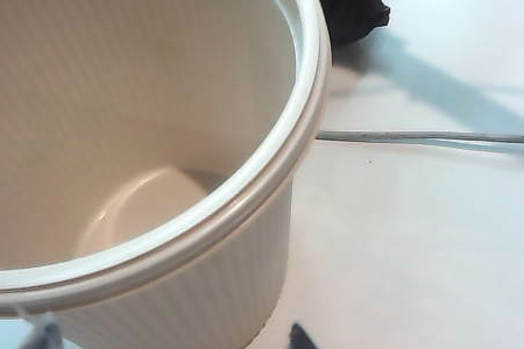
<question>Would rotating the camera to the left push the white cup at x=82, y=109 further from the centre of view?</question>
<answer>No.</answer>
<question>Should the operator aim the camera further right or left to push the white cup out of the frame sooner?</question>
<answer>Right.</answer>
